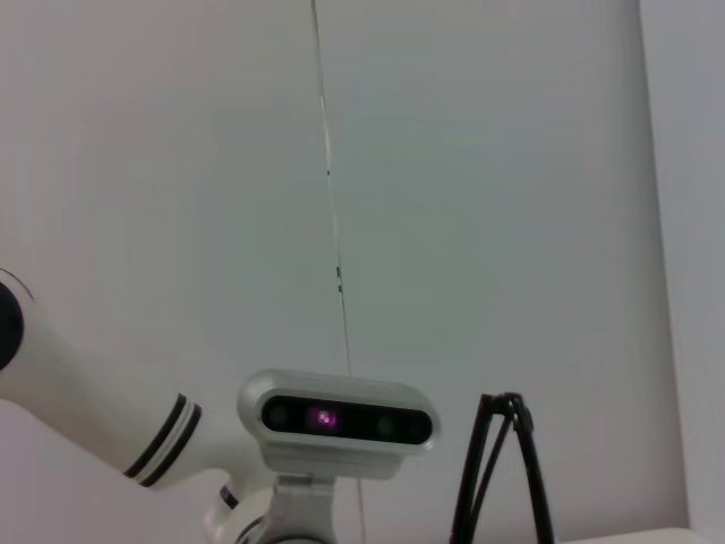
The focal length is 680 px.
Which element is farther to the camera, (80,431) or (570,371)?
(570,371)

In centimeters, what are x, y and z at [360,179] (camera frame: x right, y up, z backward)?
(-1.0, 9.9, -72.3)

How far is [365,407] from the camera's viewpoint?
318 millimetres

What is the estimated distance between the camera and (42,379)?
0.37 metres

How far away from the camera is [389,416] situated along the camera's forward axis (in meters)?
0.32

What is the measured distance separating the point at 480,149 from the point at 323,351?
0.28 meters

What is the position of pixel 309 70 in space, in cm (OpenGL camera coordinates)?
(-6.2, 20.8, -70.4)

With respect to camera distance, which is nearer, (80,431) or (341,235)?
(80,431)

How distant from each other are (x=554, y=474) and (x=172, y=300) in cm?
46.6

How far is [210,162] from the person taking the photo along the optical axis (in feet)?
2.28

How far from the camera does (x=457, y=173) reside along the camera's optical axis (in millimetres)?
741

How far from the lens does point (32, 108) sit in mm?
663

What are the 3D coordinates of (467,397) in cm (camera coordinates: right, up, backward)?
(10.8, -13.7, -76.2)

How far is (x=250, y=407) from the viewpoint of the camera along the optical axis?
0.31 meters

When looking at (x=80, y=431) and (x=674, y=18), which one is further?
(x=674, y=18)

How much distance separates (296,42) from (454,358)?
373 mm

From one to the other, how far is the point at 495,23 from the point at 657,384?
0.45m

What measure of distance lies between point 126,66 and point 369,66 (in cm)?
24.1

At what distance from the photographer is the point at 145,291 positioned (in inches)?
27.44

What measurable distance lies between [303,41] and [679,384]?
1.864 ft

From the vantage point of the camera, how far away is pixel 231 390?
716 millimetres
